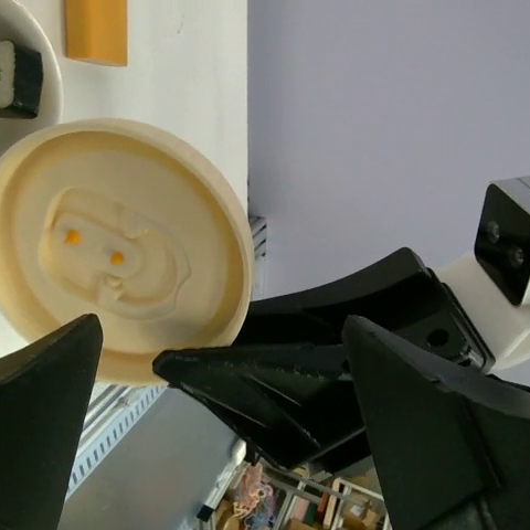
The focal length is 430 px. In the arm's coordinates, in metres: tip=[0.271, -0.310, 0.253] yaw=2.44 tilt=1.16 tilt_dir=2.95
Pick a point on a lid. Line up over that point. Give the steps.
Lid: at (107, 220)
Spot straight below the gripper: (43, 276)
Error right in the picture ≈ 0.012 m
Error up in the picture ≈ 0.026 m
Picture right, in the arm's axes = (cos(yaw), sin(yaw)) = (cos(2.44), sin(2.44)) = (-0.764, 0.645)
Picture up, in the arm's axes = (-sin(yaw), cos(yaw)) = (-0.645, -0.764)
Move = error right · picture right + error up · picture up = 0.012 · (-0.764, 0.645) + 0.026 · (-0.645, -0.764) = (-0.026, -0.012) m
New position = tip + move = (0.271, -0.310) + (-0.026, -0.012) = (0.245, -0.322) m
Length of the move = √((-0.026)² + (-0.012)²) = 0.029 m
Lined up already (within 0.02 m)? 0.029 ≥ 0.02, so no
